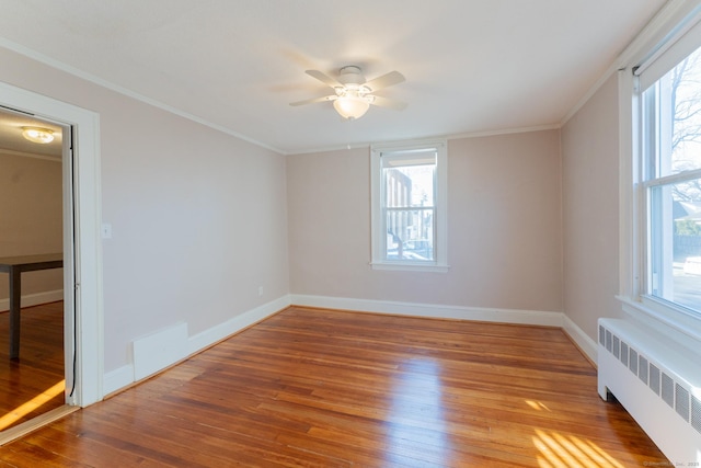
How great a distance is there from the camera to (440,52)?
2037 millimetres

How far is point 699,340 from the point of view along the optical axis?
151 cm

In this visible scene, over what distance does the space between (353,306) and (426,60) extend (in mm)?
3371

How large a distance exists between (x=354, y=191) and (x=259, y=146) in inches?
57.9

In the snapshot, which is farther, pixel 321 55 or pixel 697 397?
pixel 321 55

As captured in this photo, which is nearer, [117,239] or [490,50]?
[490,50]

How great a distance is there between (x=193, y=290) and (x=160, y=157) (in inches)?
53.4

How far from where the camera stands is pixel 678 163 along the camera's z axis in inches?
70.8

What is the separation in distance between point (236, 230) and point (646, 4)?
3.88 meters

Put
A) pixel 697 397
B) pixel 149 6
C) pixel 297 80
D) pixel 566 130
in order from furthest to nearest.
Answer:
pixel 566 130
pixel 297 80
pixel 149 6
pixel 697 397

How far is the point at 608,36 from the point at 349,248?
3442mm

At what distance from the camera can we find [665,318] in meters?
1.78

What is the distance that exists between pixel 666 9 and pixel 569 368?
2599mm

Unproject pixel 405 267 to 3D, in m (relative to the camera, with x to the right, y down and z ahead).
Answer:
(0.78, 0.48, 4.30)

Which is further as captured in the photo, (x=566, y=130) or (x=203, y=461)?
(x=566, y=130)

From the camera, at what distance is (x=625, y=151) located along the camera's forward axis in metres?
2.19

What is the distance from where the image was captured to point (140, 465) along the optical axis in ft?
5.48

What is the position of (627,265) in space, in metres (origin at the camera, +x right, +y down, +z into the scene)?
(1.99, 0.23, 2.20)

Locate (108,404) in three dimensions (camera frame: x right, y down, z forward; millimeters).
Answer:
(-1782, 1261, 2248)

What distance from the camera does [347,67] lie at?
85.2 inches

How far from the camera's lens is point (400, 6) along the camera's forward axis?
160 cm

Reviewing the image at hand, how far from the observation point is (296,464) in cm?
166

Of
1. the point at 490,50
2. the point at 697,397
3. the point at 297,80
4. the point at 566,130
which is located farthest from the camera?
the point at 566,130
